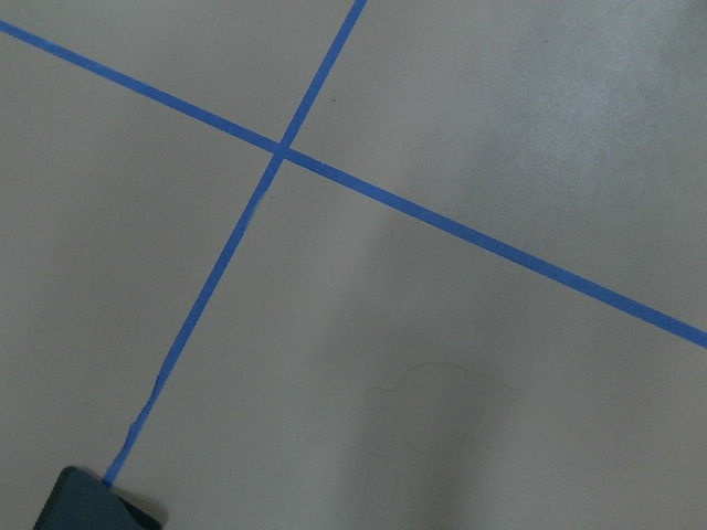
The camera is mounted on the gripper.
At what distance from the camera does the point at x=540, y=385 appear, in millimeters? 365 millimeters
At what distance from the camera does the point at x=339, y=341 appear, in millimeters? 395 millimeters
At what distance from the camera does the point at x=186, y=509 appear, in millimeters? 398 millimeters
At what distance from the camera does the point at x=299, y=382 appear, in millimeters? 396 millimeters
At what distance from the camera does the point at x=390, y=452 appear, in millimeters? 377 millimeters
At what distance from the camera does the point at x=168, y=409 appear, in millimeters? 412 millimeters
